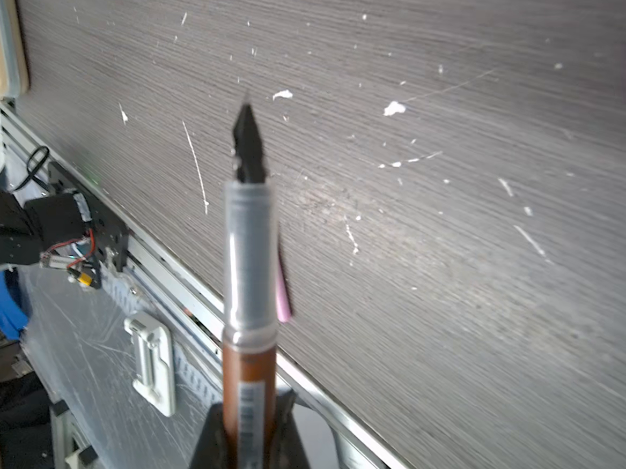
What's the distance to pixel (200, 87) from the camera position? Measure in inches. It's 10.8 in away.
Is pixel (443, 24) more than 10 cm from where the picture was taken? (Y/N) Y
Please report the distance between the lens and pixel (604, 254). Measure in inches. 7.0 in.
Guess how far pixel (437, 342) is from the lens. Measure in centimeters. 22.7 cm or so.
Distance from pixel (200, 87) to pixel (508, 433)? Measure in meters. Straight line: 0.291 m.
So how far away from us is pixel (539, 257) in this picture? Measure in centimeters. Maybe 19.0 cm.
